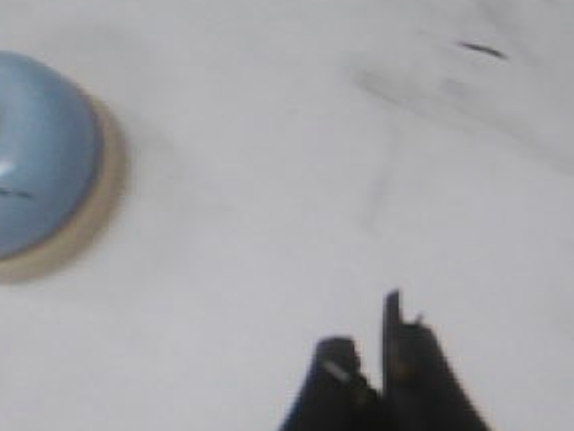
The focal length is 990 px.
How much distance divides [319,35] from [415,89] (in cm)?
3.6

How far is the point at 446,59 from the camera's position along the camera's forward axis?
294 millimetres

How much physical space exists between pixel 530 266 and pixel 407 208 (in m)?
0.038

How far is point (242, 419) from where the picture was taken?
0.873 ft

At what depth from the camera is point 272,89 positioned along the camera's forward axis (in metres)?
0.299

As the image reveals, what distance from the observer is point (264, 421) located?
0.265 metres

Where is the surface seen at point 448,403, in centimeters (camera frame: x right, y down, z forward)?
(1.5, 1.8, 9.4)

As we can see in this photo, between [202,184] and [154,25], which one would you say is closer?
[202,184]

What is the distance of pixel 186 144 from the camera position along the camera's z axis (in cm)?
29.7

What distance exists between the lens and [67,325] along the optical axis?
0.927 ft

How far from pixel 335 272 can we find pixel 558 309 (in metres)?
0.061

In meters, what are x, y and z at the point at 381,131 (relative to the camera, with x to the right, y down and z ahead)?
(0.028, -0.024, 0.289)

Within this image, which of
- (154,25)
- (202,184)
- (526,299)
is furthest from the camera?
(154,25)

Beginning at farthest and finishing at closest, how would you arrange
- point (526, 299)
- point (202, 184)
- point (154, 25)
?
1. point (154, 25)
2. point (202, 184)
3. point (526, 299)

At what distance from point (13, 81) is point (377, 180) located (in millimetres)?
103

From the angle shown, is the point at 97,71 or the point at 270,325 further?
the point at 97,71

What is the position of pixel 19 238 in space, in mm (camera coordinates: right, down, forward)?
(-71, 6, 273)

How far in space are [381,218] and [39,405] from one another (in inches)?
4.12

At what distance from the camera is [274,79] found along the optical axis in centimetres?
30.0

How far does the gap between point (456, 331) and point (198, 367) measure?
0.070 meters

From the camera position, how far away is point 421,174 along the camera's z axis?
28.2 centimetres

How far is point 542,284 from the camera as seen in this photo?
10.43 inches

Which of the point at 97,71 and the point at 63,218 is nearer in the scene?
the point at 63,218
